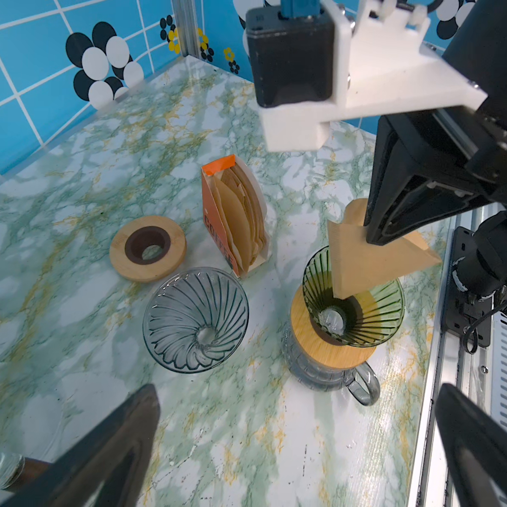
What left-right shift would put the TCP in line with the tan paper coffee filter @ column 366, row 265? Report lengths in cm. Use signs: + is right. 5.6
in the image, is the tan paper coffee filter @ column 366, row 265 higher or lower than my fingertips higher
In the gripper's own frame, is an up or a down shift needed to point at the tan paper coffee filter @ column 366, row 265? down
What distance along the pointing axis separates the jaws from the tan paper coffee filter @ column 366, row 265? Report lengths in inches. 4.7
